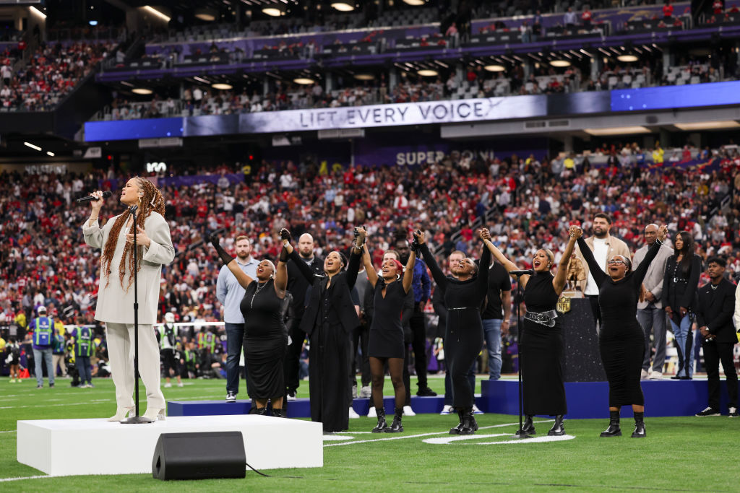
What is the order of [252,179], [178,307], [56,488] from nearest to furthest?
[56,488], [178,307], [252,179]

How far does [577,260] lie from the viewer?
13508mm

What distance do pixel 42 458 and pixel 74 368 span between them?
1479 cm

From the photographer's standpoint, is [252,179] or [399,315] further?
[252,179]

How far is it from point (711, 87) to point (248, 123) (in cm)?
1822

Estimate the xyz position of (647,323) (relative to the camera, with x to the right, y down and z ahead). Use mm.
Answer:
(3735, 1040, 13844)

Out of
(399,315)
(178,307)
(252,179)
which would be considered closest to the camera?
(399,315)

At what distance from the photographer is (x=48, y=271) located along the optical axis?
3619cm

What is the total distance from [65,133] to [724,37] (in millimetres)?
26608

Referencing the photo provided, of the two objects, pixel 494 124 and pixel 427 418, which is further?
pixel 494 124

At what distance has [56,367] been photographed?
27.2 meters

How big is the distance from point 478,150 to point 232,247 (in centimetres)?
1234

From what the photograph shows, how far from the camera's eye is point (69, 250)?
37.8m

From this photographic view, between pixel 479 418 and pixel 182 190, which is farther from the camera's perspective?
pixel 182 190

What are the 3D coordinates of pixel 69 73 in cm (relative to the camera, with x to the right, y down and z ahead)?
(-1324, -763, 4528)

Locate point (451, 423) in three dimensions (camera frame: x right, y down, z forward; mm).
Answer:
(967, 2105, 12242)

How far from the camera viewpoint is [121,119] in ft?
145

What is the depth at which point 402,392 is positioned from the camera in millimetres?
11281

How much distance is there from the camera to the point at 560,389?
10367mm

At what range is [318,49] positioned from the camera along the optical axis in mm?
42750

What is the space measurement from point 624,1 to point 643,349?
32.4 metres

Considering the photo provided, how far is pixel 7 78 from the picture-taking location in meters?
44.9

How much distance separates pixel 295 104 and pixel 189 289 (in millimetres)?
13072
